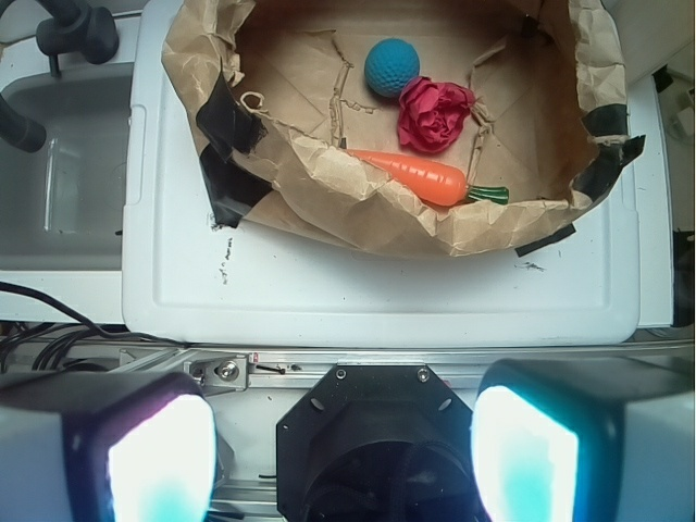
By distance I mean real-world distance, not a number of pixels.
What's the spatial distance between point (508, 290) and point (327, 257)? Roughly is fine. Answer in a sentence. It comes to 156 millimetres.
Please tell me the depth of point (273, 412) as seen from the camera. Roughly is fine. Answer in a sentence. I'd say 303 millimetres.
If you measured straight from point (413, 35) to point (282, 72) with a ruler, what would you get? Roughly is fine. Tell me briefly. Looks like 119 millimetres.
